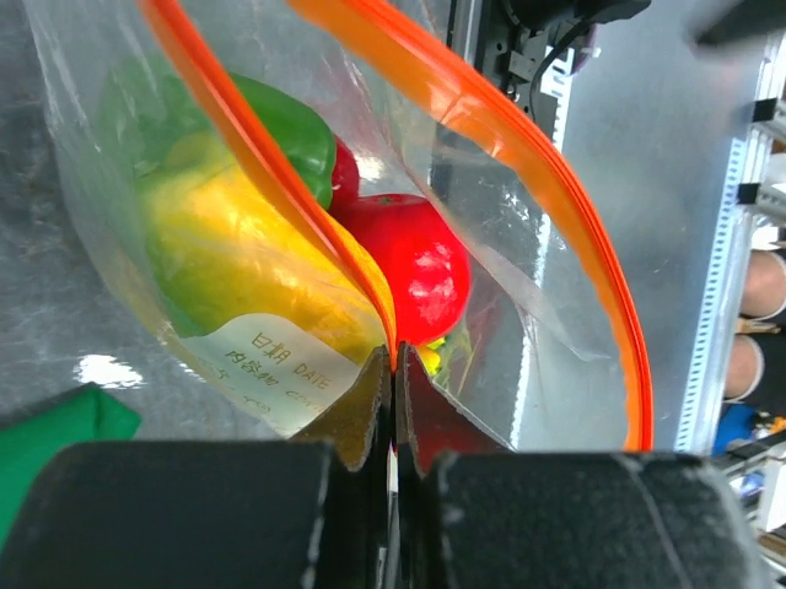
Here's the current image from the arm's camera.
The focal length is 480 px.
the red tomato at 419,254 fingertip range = 6.7 cm
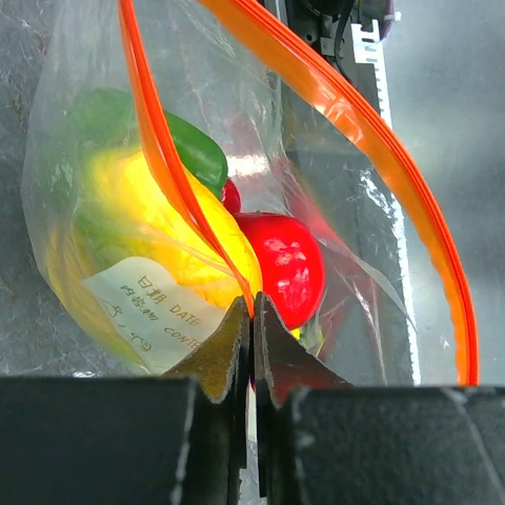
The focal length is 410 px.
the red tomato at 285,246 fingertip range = 7.3 cm
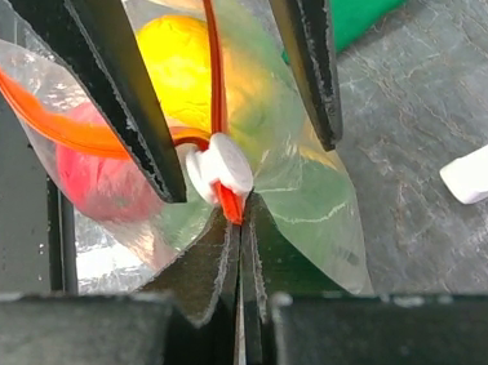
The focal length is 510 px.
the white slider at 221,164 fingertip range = 2.3 cm
